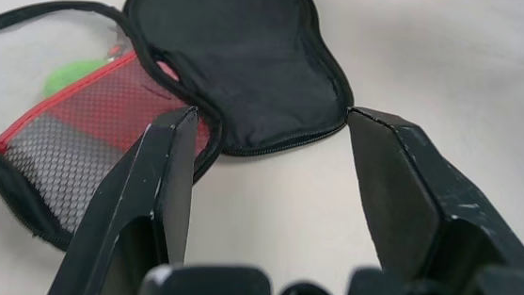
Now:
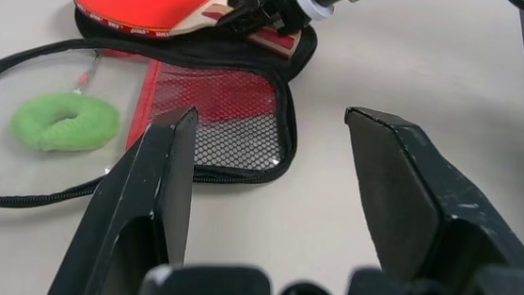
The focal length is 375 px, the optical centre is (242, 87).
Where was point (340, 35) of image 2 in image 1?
[385, 12]
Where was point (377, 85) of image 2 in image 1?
[428, 66]
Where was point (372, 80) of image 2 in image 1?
[422, 61]
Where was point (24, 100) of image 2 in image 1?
[53, 69]
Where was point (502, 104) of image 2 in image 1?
out of view
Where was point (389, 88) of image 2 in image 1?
[442, 70]
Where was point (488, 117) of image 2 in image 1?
out of view
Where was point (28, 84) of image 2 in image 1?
[57, 53]
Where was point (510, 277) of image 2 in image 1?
on the gripper
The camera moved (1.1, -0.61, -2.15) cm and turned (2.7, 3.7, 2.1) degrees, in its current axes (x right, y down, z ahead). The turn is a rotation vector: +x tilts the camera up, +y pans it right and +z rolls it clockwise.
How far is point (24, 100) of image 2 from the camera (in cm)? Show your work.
In image 1: (53, 69)
Lens distortion: small
Corrected for the turn = (53, 69) rotated by (-2.7, -3.7, -2.1) degrees = (21, 94)
Shift in y = 94 - 100 = -6 px, too small to triangulate
Estimated depth ≈ 32.8 cm
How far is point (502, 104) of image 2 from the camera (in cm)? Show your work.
In image 1: out of view, so can't triangulate
Estimated depth ≈ 32.5 cm
